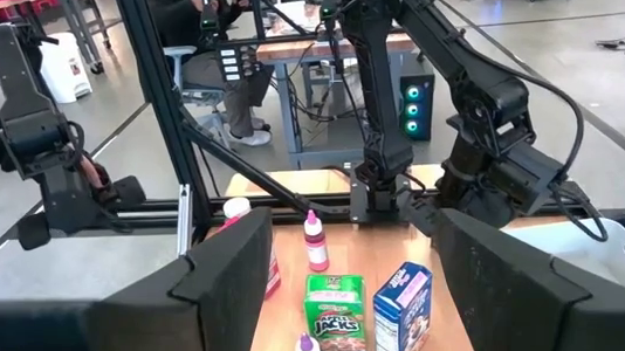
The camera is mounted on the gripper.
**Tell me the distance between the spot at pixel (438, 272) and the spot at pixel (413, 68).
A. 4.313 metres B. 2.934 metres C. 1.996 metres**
C.

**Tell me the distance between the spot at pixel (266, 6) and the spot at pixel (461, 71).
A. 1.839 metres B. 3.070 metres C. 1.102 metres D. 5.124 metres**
A.

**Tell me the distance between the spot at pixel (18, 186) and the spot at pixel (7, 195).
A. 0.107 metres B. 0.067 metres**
A.

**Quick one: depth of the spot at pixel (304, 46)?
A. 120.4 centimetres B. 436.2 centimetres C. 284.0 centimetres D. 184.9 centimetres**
D.

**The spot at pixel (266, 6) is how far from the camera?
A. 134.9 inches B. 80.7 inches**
B.

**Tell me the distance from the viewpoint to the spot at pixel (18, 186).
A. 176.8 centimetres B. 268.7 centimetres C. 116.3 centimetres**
B.

